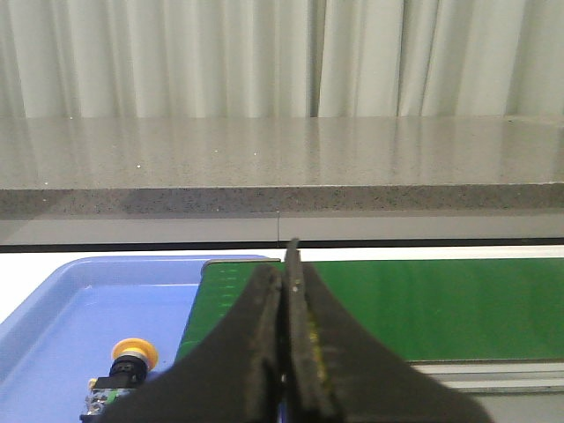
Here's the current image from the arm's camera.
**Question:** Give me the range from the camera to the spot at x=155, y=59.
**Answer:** About 1.086 m.

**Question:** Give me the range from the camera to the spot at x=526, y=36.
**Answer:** About 1.038 m.

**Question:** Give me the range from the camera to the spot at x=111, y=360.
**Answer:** About 0.401 m.

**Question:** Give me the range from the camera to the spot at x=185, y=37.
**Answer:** About 1.064 m.

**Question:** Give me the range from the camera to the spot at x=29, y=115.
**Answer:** About 1.142 m.

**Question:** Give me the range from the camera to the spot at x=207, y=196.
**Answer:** About 0.594 m.

